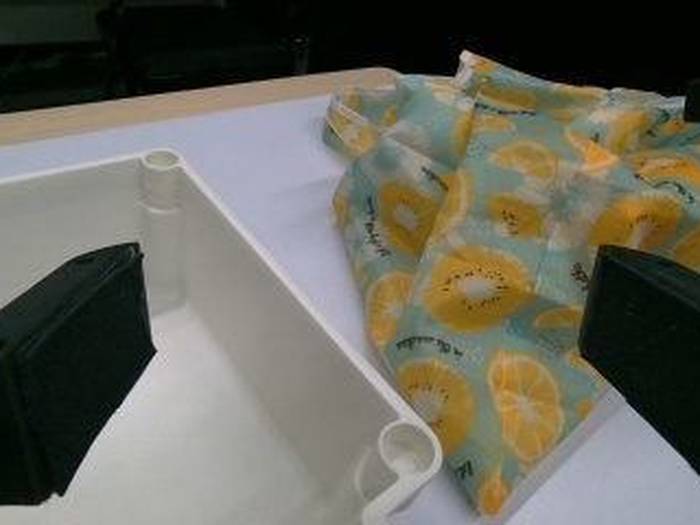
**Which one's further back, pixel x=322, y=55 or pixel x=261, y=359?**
Pixel x=322, y=55.

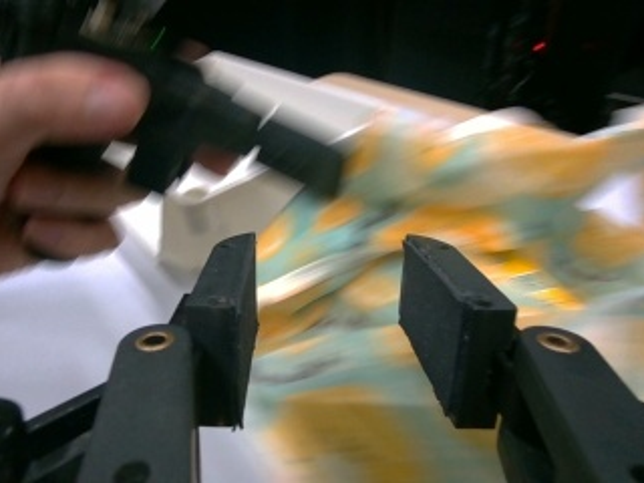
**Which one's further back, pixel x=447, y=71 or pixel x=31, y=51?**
Pixel x=447, y=71.

